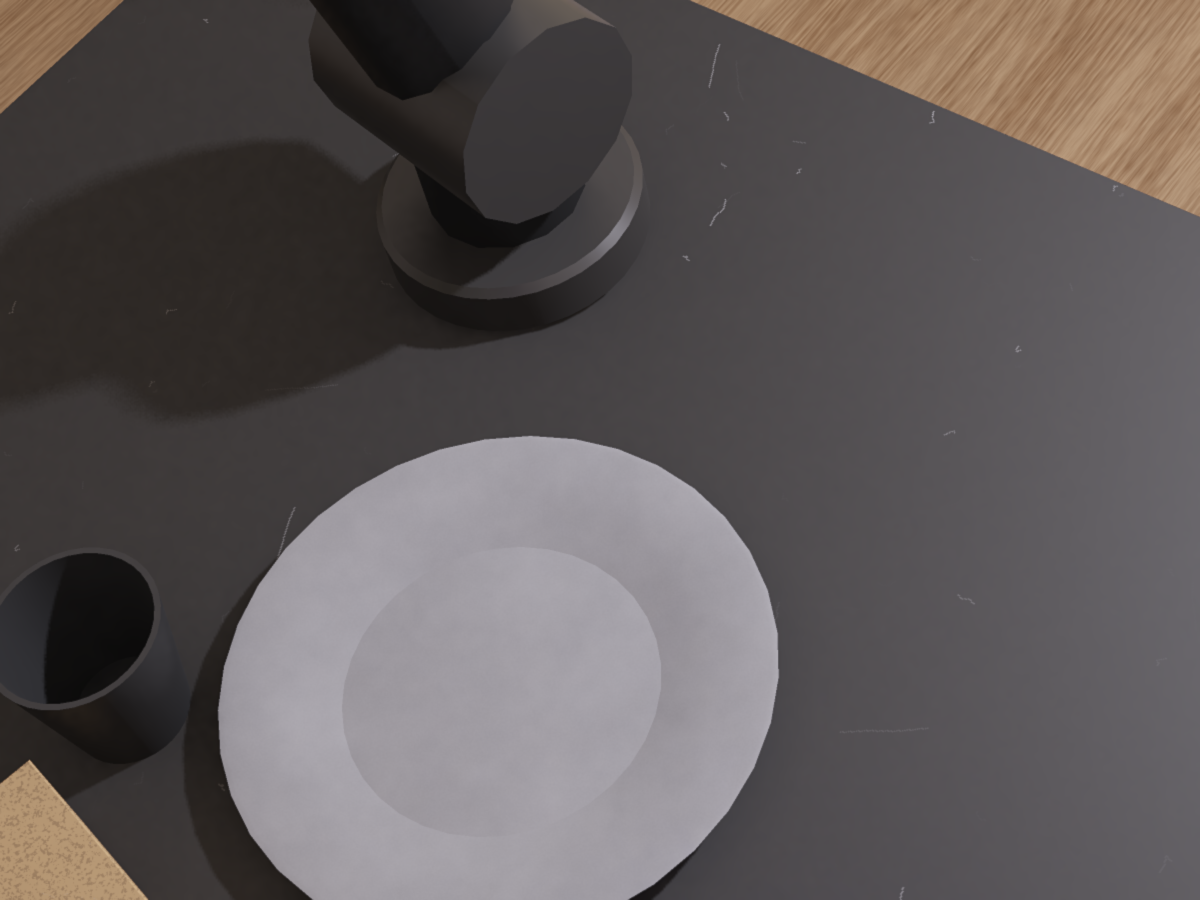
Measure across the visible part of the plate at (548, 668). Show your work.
Physical size ≈ 26.2 cm
Opposite edges: (224, 668), (777, 668)
Size in the image = 777 − 224 = 553 px
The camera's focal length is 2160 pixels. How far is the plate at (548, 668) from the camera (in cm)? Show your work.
Depth = focal length × physical size / size in the image = 2160 × 26.2 / 553 = 102.3 cm
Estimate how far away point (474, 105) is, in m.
0.997
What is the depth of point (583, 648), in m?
1.013
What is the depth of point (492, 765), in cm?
98.6
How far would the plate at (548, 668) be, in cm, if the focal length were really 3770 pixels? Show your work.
Depth = focal length × physical size / size in the image = 3770 × 26.2 / 553 = 178.6 cm
